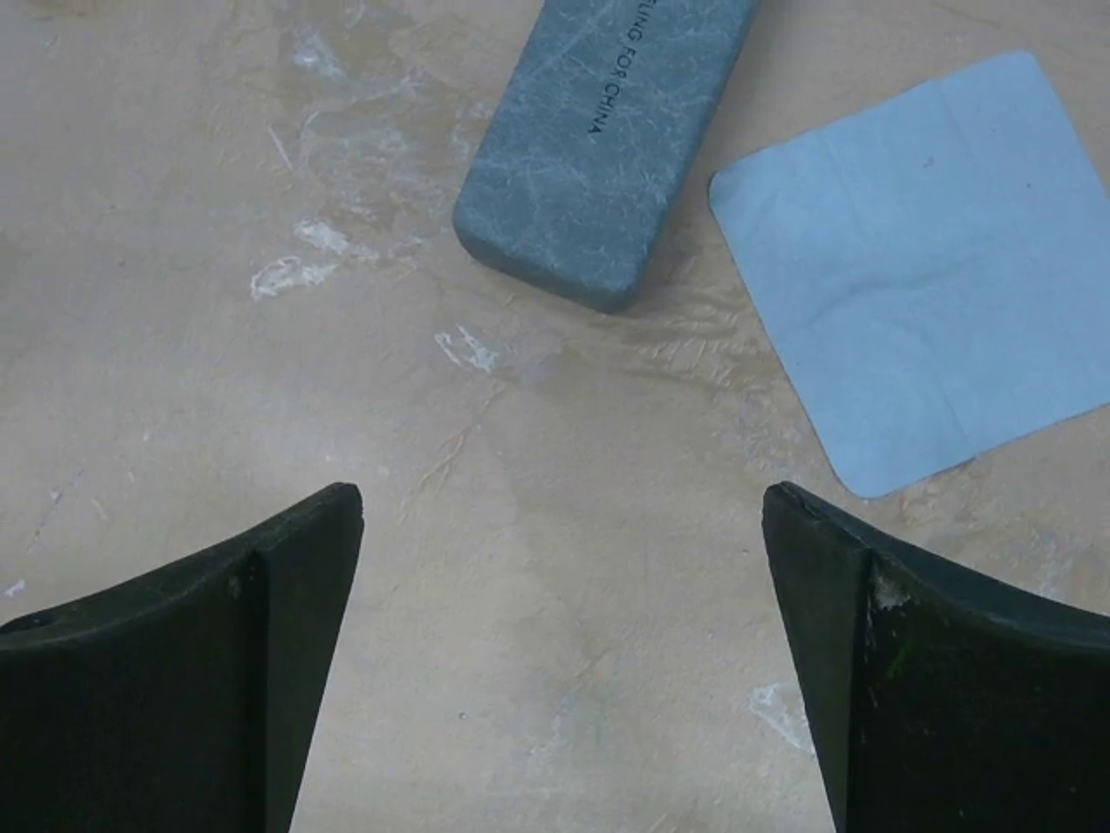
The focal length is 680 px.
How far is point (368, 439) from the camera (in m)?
0.251
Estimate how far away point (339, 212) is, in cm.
25.8
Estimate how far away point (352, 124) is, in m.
0.261
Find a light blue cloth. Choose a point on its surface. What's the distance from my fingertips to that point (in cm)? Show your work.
Where the fingertips would meet: pixel (561, 498), depth ≈ 15.0 cm
Light blue cloth: pixel (920, 243), depth ≈ 25.2 cm
Ahead = object depth - fingertip depth = 25.2 - 15.0 = 10.2 cm
Right of the fingertips ≈ 13.3 cm
Down from the fingertips ≈ -8.4 cm
Total distance = √(ahead² + right² + down²) = √(10.2² + 13.3² + (-8.4)²) = 18.7 cm
